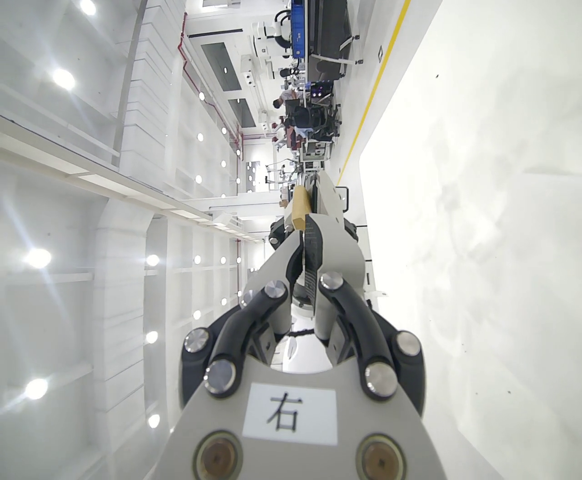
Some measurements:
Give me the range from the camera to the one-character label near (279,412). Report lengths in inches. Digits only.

2.4

